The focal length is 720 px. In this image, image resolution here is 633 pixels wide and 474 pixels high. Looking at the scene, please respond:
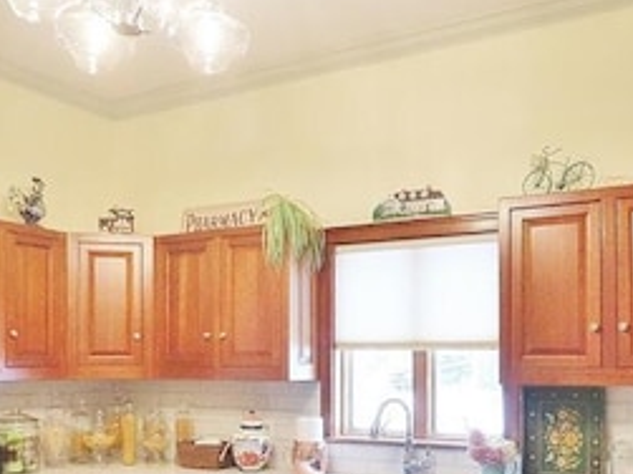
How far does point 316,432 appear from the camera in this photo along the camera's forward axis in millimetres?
3532

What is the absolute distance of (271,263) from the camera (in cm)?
363

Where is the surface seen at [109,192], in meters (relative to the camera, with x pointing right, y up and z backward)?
(-1.26, 0.24, -4.62)

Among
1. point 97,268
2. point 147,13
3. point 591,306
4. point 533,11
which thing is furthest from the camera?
point 97,268

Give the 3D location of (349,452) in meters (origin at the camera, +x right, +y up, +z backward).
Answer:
(0.17, -1.12, -3.57)

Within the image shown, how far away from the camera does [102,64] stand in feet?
8.09

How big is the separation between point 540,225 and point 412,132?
1009mm

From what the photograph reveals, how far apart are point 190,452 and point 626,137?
2.65 metres

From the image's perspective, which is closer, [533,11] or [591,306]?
[591,306]

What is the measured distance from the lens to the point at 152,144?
4571 millimetres

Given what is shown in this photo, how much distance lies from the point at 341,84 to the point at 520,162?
1.09 meters

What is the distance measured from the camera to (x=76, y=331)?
389 centimetres

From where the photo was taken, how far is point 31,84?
4.26 metres

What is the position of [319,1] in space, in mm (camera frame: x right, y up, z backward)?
(24, 1003, -3340)

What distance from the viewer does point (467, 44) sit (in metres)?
3.60

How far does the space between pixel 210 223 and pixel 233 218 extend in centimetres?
16

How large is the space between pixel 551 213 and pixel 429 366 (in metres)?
1.02

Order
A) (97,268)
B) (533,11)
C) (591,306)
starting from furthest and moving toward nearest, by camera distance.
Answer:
(97,268)
(533,11)
(591,306)

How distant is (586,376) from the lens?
2.72 m

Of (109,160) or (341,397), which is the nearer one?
(341,397)

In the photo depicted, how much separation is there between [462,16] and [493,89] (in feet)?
1.15

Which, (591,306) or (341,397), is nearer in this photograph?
(591,306)

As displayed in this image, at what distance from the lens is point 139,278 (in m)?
4.02
